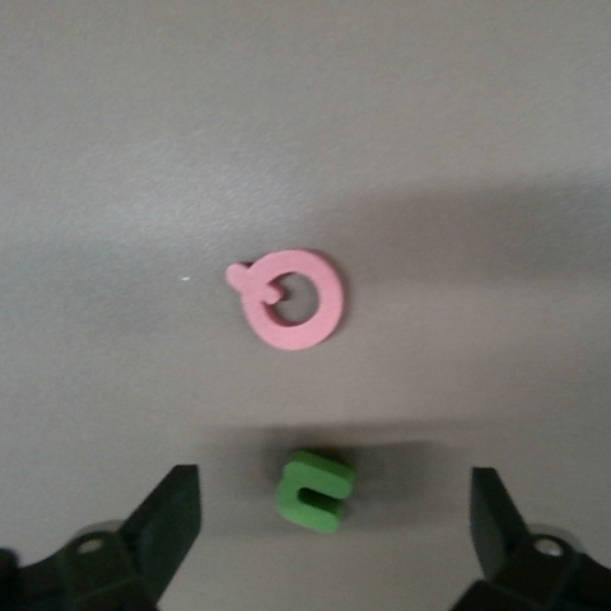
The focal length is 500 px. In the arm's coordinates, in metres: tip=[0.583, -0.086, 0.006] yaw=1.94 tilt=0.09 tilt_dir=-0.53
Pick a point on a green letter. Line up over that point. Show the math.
Green letter: at (312, 489)
Where the gripper would land: (336, 489)
Offset right in the image ≈ -0.009 m
Offset up in the image ≈ -0.001 m
Image right, in the arm's axes = (cos(yaw), sin(yaw)) = (cos(1.94), sin(1.94)) = (-0.361, 0.933)
Image up, in the arm's axes = (-sin(yaw), cos(yaw)) = (-0.933, -0.361)
Move = offset right × image right + offset up × image up = -0.009 × (-0.361, 0.933) + (-0.001) × (-0.933, -0.361) = (0.004, -0.008) m
Target = tip + move = (0.583, -0.086) + (0.004, -0.008) = (0.587, -0.094) m
Length of the move = √(0.004² + (-0.008)²) = 0.009 m
Lined up before the move (within 0.02 m)? 0.009 < 0.02, so yes
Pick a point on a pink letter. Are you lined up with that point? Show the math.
Pink letter: at (288, 299)
Where the gripper would land: (336, 489)
Offset right in the image ≈ -0.016 m
Offset up in the image ≈ 0.065 m
Image right, in the arm's axes = (cos(yaw), sin(yaw)) = (cos(1.94), sin(1.94)) = (-0.361, 0.933)
Image up, in the arm's axes = (-sin(yaw), cos(yaw)) = (-0.933, -0.361)
Move = offset right × image right + offset up × image up = -0.016 × (-0.361, 0.933) + 0.065 × (-0.933, -0.361) = (-0.055, -0.038) m
Target = tip + move = (0.583, -0.086) + (-0.055, -0.038) = (0.528, -0.124) m
Length of the move = √((-0.055)² + (-0.038)²) = 0.067 m
Lined up (within 0.02 m)? 0.067 ≥ 0.02, so no
